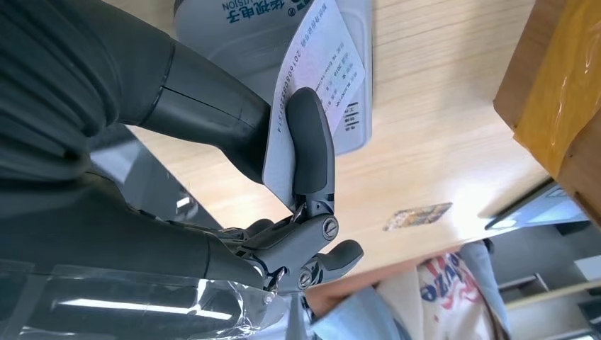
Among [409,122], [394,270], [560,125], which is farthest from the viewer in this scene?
[394,270]

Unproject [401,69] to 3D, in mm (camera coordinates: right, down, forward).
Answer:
(64, -67, 193)

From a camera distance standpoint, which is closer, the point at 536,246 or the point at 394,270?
the point at 394,270

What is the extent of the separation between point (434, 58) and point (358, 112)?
6.5 cm

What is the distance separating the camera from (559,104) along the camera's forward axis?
18.3 cm

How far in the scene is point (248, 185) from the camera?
0.272 m

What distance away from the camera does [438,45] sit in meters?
0.183

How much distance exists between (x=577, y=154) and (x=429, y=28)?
116mm

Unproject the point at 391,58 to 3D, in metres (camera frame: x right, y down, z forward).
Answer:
(0.056, -0.070, 0.185)

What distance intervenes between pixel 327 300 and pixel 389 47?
24.02 inches

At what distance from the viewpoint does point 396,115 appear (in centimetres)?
22.8

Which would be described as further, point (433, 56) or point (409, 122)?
point (409, 122)

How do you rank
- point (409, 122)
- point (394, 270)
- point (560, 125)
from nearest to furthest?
point (560, 125), point (409, 122), point (394, 270)

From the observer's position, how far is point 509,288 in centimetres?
214.1

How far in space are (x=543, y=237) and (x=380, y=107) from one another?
302.3 centimetres

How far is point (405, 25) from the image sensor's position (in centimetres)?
16.8

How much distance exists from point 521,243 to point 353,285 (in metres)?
2.510

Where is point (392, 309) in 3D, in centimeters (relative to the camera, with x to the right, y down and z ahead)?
(20.5, 30.0, 67.0)

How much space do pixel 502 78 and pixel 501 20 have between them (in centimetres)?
5.2

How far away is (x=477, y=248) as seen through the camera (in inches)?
33.68

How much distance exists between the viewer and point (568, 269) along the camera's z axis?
202.8cm

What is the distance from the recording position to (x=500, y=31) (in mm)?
182

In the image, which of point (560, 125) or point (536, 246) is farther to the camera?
point (536, 246)
